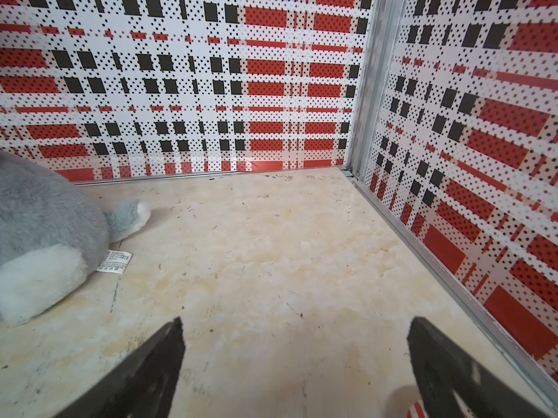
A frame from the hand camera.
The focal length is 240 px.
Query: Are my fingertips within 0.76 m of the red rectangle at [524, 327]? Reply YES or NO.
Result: YES
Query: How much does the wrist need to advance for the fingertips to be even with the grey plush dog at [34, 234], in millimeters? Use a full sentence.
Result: The approach-axis offset between the TCP and the grey plush dog at [34, 234] is 115 mm.
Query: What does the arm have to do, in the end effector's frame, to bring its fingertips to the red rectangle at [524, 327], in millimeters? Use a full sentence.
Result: The hand-frame displacement from the fingertips to the red rectangle at [524, 327] is 251 mm right, 134 mm down and 112 mm forward.
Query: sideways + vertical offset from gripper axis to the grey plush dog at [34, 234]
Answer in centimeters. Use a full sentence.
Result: The alignment correction needed for the grey plush dog at [34, 234] in the end effector's frame is 23.5 cm left and 2.8 cm down.
